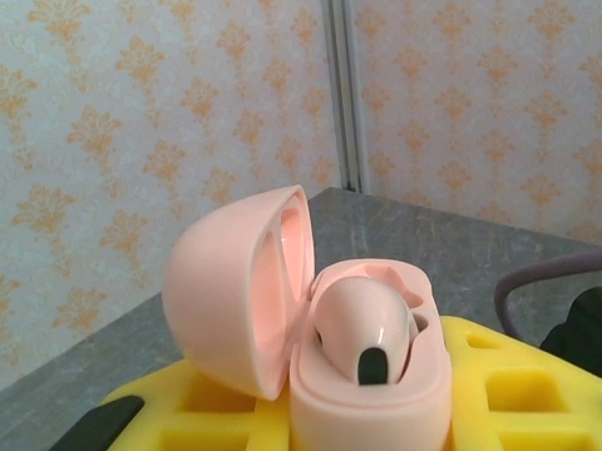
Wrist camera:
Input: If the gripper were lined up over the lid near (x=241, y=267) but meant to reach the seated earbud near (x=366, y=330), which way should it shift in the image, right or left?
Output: right
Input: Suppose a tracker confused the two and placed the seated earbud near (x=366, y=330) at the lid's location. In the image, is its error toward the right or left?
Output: left
